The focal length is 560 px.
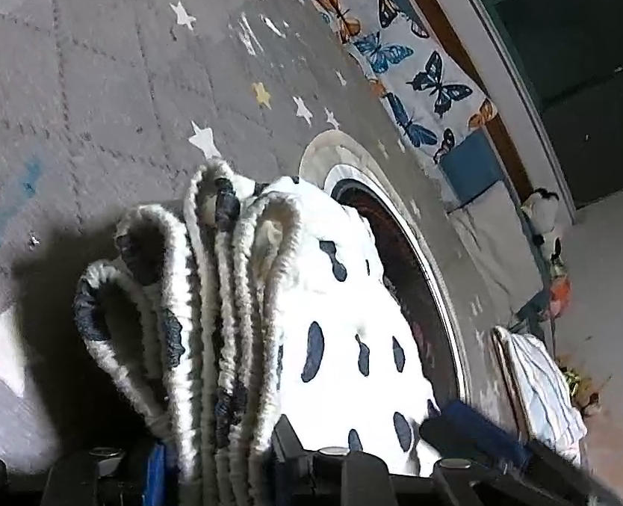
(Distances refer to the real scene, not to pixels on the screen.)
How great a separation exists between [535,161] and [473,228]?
93.2cm

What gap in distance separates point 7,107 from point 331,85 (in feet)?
1.282

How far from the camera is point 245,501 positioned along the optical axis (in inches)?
4.44

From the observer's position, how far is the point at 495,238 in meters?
2.346

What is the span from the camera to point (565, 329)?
268.0 centimetres

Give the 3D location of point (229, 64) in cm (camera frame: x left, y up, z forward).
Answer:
(4.8, 11.9, 33.3)

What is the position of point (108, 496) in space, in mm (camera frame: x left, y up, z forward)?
(36, -45, 90)

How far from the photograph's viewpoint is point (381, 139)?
599 millimetres

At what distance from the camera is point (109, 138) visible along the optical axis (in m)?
0.204

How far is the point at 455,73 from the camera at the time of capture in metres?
2.016

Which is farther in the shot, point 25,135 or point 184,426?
point 25,135

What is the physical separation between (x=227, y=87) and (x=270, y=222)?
0.646 feet

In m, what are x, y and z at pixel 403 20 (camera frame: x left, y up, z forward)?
(-0.359, 0.850, 1.907)

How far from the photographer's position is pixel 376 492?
0.283 feet

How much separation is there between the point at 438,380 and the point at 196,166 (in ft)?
1.006

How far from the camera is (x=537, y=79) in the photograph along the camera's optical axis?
2.865 m

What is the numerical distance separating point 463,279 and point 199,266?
610 millimetres

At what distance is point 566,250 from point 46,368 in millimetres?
3379

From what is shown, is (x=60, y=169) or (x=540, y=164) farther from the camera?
(x=540, y=164)

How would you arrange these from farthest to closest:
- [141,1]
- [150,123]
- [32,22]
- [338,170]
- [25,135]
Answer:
1. [338,170]
2. [141,1]
3. [150,123]
4. [32,22]
5. [25,135]

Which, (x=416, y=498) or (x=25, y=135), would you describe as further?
(x=25, y=135)

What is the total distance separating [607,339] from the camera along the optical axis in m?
2.470

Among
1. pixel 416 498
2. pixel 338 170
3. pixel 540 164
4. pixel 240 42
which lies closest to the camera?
pixel 416 498
